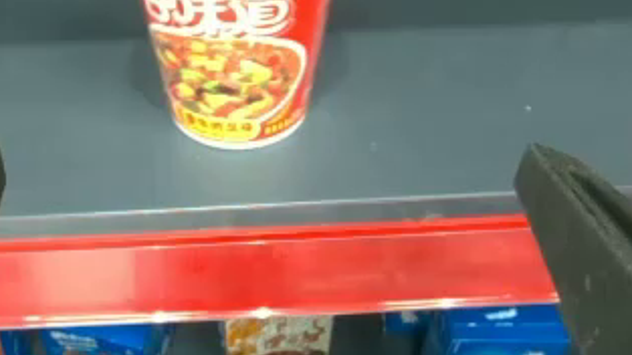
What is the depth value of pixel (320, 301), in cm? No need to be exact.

28 cm

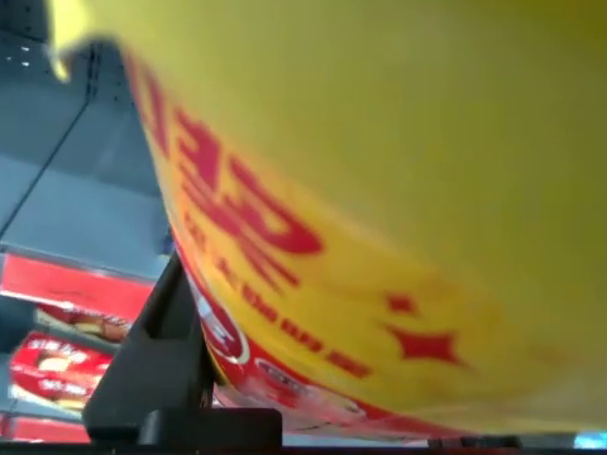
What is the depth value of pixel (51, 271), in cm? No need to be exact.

37 cm

